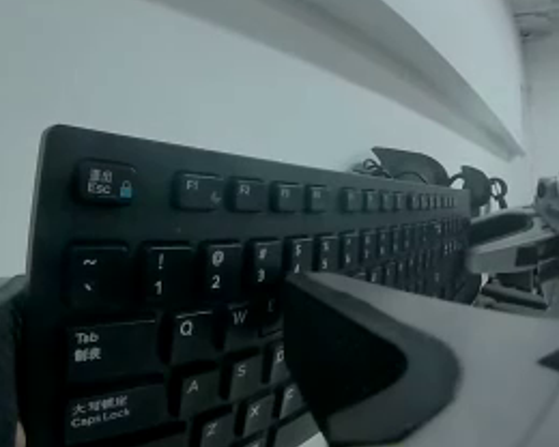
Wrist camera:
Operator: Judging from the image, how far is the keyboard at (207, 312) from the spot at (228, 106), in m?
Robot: I get 0.549 metres.
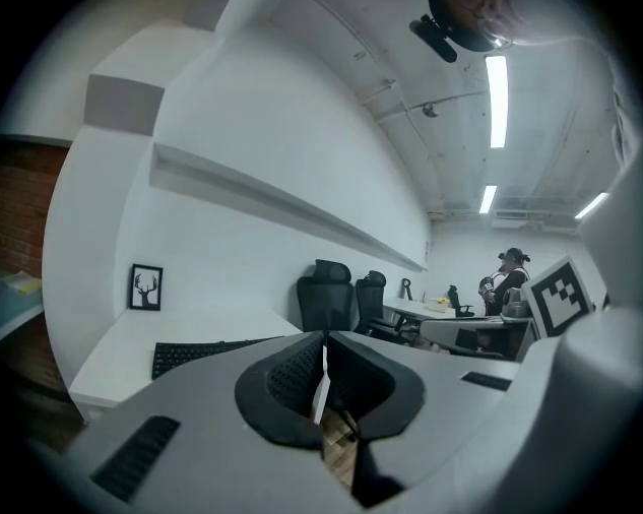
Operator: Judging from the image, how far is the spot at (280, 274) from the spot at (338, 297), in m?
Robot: I get 0.492 metres.
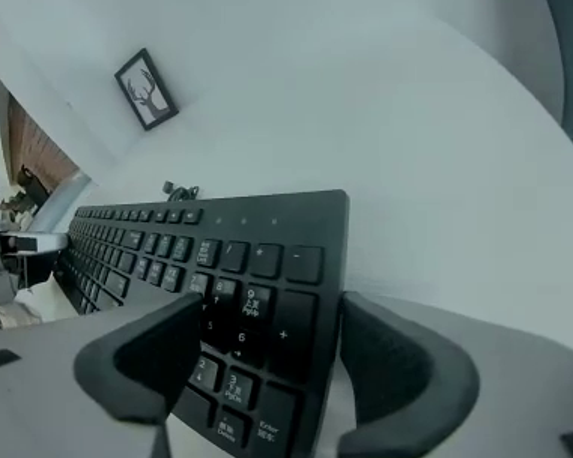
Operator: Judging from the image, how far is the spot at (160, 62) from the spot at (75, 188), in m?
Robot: I get 0.777 metres.
